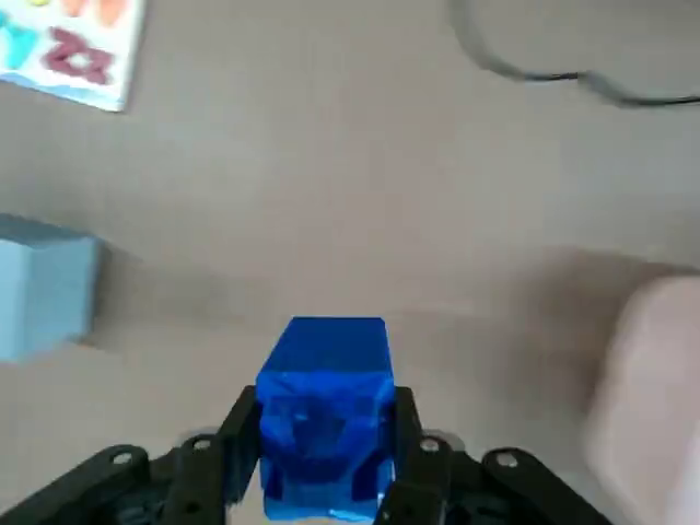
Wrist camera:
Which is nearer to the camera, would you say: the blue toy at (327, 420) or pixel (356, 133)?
the blue toy at (327, 420)
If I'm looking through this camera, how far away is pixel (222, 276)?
approximately 38.1cm
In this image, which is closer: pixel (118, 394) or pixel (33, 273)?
pixel (33, 273)
